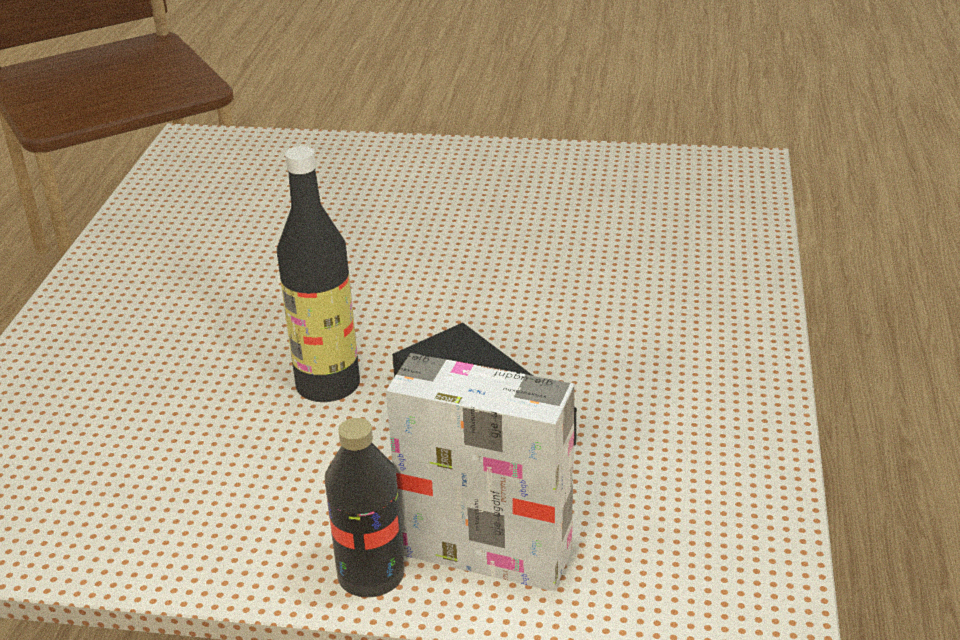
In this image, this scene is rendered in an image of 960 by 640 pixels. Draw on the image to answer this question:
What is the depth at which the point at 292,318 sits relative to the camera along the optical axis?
1410 mm

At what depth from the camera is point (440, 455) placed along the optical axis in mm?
1164

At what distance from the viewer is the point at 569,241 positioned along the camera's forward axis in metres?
1.741

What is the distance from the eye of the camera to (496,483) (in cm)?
116.0

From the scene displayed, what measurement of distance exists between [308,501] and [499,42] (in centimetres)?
288.2

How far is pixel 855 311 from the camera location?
2.727m

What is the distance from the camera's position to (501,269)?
168.7 cm

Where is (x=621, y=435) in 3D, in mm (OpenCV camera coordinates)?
(156, 127, 1401)

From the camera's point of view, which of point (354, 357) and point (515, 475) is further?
point (354, 357)

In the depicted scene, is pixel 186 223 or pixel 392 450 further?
pixel 186 223

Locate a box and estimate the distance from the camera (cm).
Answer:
(483,468), 115.5 cm

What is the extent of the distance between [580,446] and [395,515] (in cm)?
28.2

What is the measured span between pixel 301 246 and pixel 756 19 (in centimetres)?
307.0

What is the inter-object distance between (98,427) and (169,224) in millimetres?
453

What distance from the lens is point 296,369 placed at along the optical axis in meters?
1.456

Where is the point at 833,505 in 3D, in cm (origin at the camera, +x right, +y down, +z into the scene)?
(62.2, 32.6, 223.9)

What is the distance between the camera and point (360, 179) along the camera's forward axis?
1.905m

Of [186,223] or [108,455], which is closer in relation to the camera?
[108,455]
